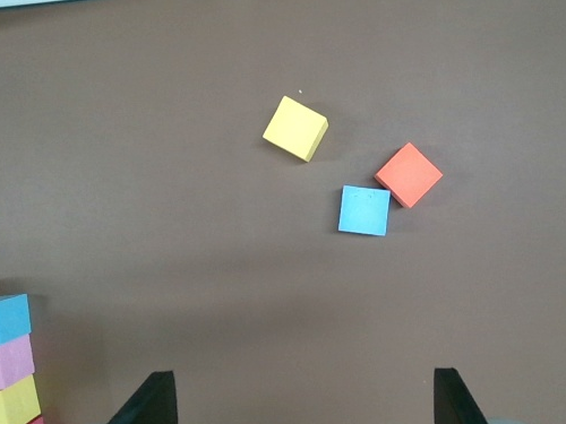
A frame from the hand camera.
Operator: Does the orange cube seen at [408, 175] lie left or right of the jaws?
Robot: right
Operator: Given the wrist camera frame, should the end effector be moved up or down to point directly at the light blue block seen at [366, 205]?
Robot: up
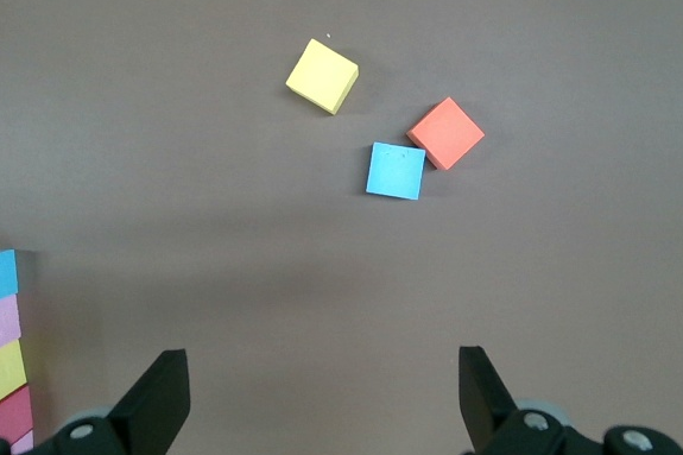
Operator: Does the orange cube seen at [448, 133] lie left or right of the jaws?
Robot: right
Operator: Given the wrist camera frame, should the end effector be moved up or down to point directly at the yellow cube seen at [323, 76]?
Robot: up
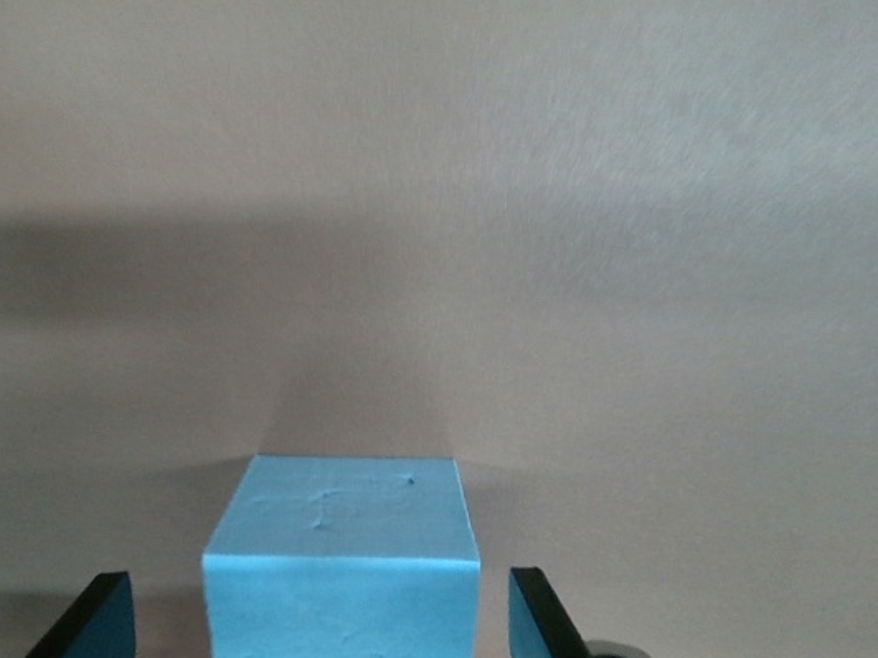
Operator: Given the wrist camera frame, should the end effector be moved up or down to point directly at the light blue matte foam cube?
Robot: up
